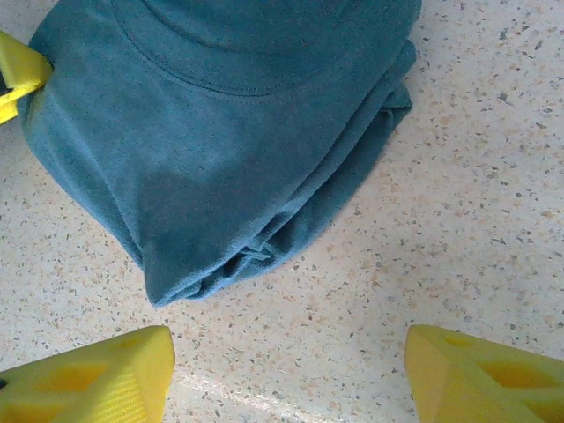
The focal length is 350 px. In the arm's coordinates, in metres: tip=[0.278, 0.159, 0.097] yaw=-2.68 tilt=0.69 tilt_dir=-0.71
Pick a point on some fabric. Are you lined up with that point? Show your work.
Fabric: pixel (214, 128)
Spot straight below the gripper: (340, 310)
Offset right in the image ≈ -0.057 m
Offset up in the image ≈ 0.093 m
Image right, in the arm's axes = (cos(yaw), sin(yaw)) = (cos(-2.68), sin(-2.68)) = (-0.895, -0.445)
Image up, in the arm's axes = (-sin(yaw), cos(yaw)) = (0.445, -0.895)
Move = offset right × image right + offset up × image up = -0.057 × (-0.895, -0.445) + 0.093 × (0.445, -0.895) = (0.092, -0.058) m
Goal = tip + move = (0.278, 0.159) + (0.092, -0.058) = (0.370, 0.101) m
Length of the move = √(0.092² + (-0.058)²) = 0.109 m
Lined up (within 0.02 m)? 0.109 ≥ 0.02, so no
